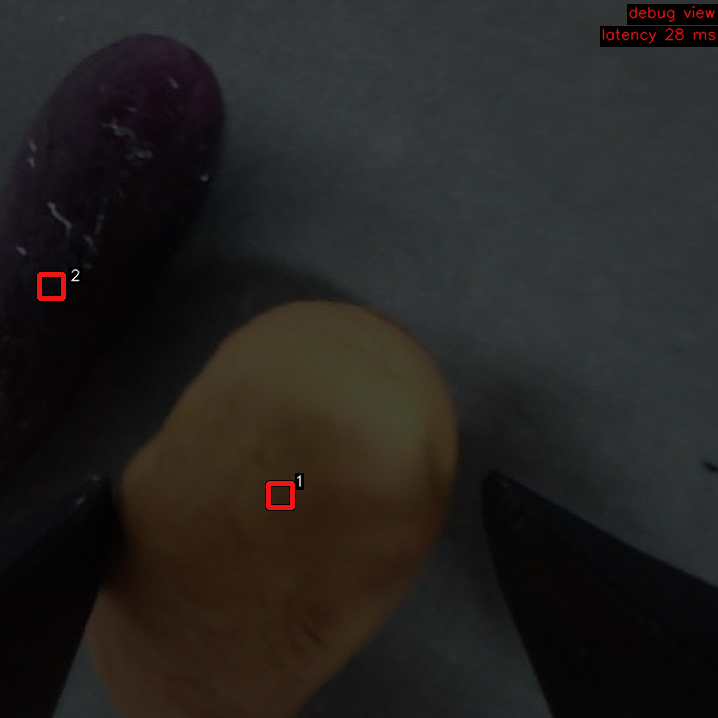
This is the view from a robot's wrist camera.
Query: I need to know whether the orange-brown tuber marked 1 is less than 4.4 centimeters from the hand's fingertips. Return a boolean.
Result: True
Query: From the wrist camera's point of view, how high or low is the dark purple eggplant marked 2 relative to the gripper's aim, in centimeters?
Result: Up 3.1 centimeters
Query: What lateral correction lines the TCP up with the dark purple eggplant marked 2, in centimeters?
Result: Left 6.0 centimeters
